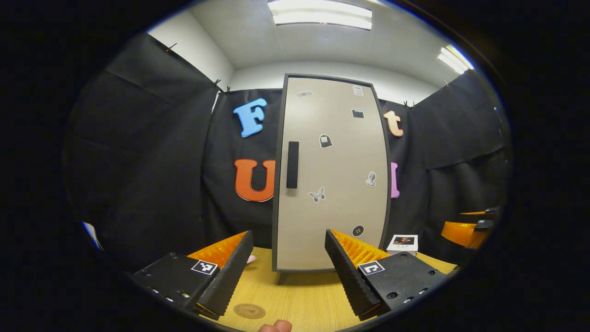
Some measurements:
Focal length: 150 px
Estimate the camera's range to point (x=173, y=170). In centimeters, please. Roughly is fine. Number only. 68
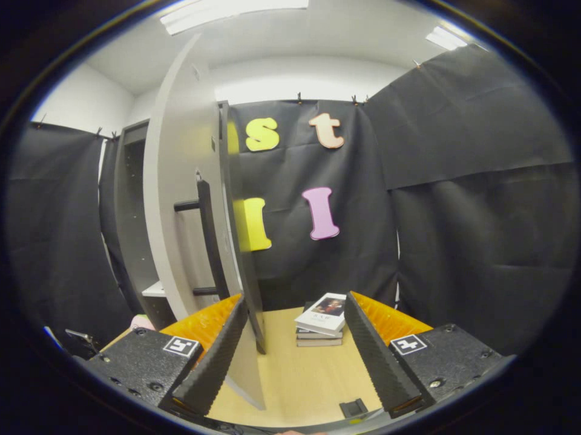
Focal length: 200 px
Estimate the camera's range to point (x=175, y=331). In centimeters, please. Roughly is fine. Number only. 8
